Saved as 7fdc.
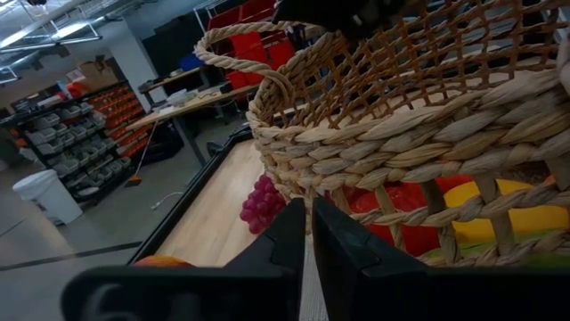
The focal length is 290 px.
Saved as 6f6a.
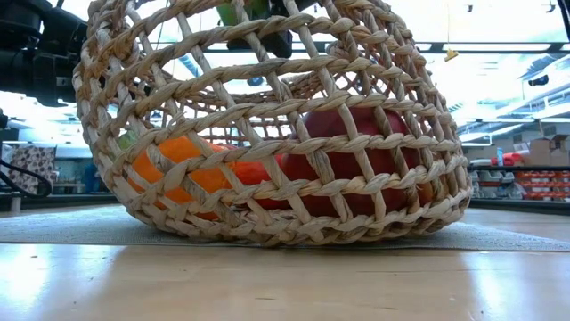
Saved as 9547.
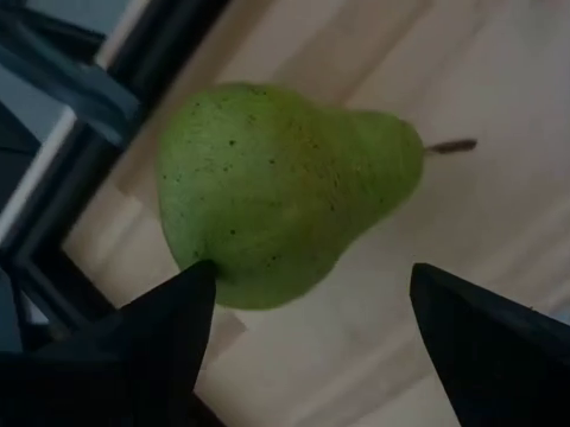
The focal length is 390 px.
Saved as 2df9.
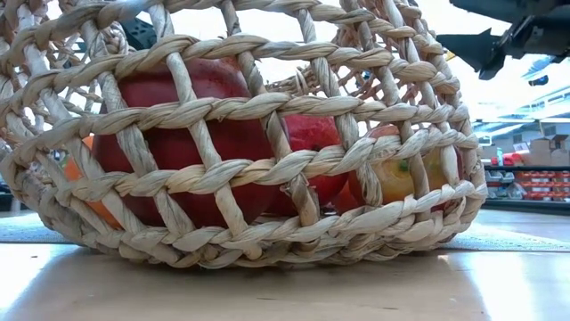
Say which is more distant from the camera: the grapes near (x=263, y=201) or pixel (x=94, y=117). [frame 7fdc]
Pixel (x=94, y=117).
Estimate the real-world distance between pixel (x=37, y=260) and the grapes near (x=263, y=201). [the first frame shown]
About 3.66 metres.
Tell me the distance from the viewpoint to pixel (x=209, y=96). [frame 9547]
About 0.11 metres.
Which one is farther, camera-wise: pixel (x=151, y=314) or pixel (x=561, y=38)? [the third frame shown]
Pixel (x=561, y=38).
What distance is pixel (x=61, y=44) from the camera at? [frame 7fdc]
About 4.85 metres.
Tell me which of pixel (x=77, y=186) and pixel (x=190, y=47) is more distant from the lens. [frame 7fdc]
Pixel (x=190, y=47).
